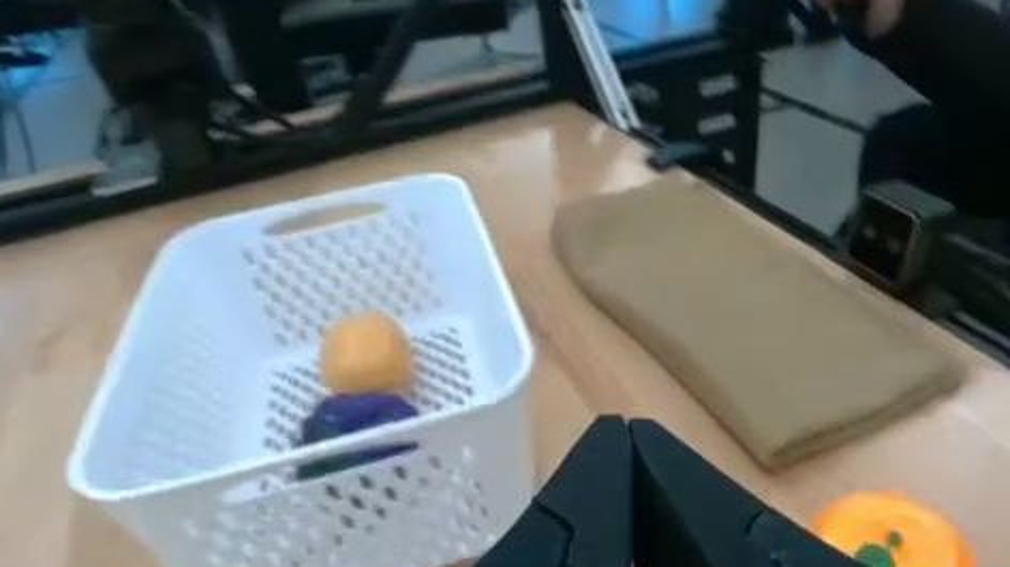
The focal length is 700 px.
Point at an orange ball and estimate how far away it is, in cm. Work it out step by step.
Pixel: (366, 349)
Edges: (322, 353), (411, 353)
Span in the image = 411 − 322 = 89 px
True span ≈ 4.3 cm
Depth = focal length × true span / span in the image = 700 × 4.3 / 89 = 33.8 cm
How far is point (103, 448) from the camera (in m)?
0.229
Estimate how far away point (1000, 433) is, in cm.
30.2
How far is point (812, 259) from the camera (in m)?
0.409
